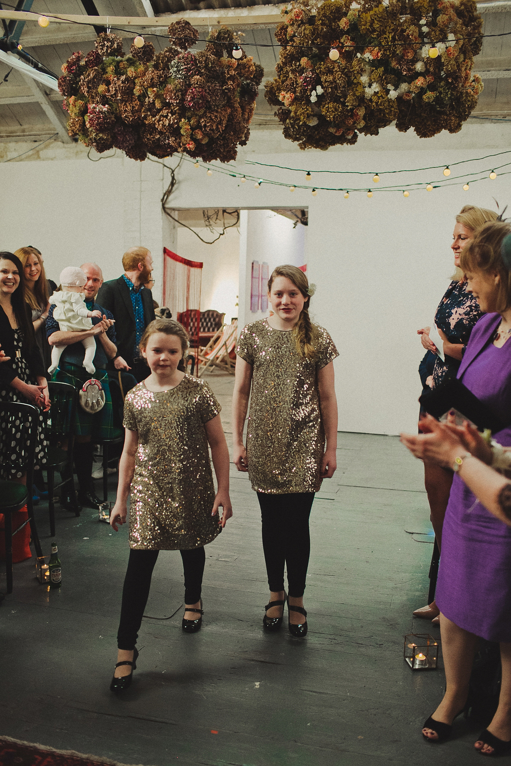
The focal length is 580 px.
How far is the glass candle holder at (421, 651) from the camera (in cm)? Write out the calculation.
Endpoints: (421, 633), (421, 669)
True size ≈ 13.4 cm
Size in the image = 669 − 633 = 36 px
Distance from the camera = focal length × true size / size in the image = 580 × 13.4 / 36 = 215.9 cm
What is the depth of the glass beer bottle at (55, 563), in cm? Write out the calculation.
Endpoints: (53, 542), (55, 588)
True size ≈ 22.1 cm
Size in the image = √((55 − 53)² + (588 − 542)²) = 46 px
Distance from the camera = focal length × true size / size in the image = 580 × 22.1 / 46 = 278.7 cm
